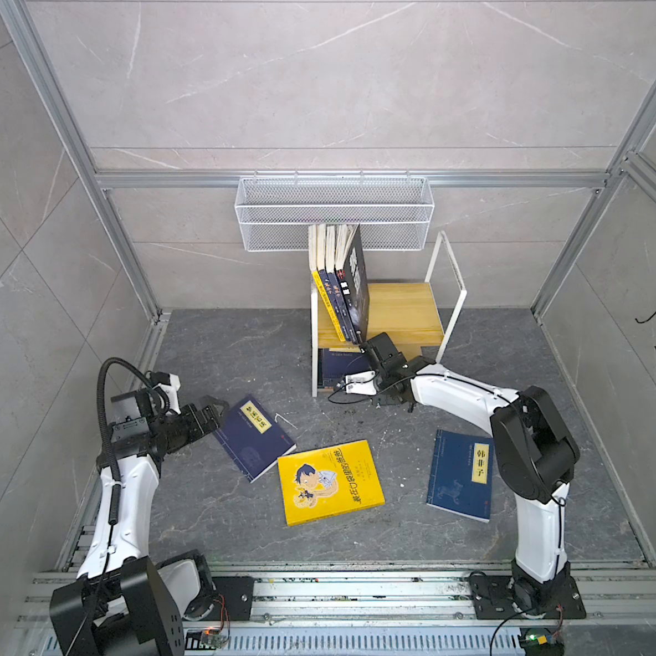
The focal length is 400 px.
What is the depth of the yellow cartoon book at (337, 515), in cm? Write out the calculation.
Real size ≈ 21.1 cm
Opposite edges: (288, 527), (386, 503)
Size in the image = √((386 - 288)² + (527 - 503)²) = 101 px
Depth = focal length · real size / size in the image = 400 · 21.1 / 101 = 83.6 cm
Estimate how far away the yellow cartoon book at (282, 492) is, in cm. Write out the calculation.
Real size ≈ 14.8 cm
Opposite edges: (277, 457), (288, 527)
Size in the image = √((288 - 277)² + (527 - 457)²) = 71 px
Depth = focal length · real size / size in the image = 400 · 14.8 / 71 = 83.4 cm
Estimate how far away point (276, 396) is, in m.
1.042
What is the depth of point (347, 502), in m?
0.855
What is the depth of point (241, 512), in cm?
85.4
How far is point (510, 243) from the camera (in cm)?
109.7
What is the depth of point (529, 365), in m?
1.111
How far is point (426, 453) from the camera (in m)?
0.942
